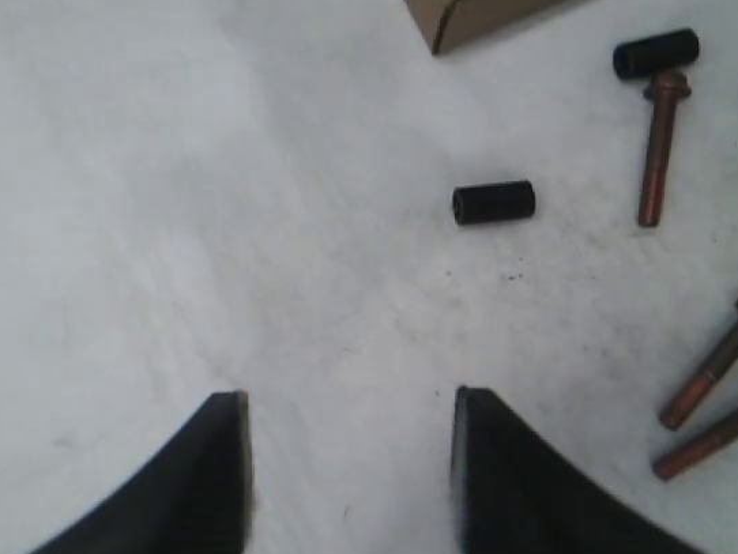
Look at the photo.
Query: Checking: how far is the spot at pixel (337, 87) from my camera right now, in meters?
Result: 0.324 meters
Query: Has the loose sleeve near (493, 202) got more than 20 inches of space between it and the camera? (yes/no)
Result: no
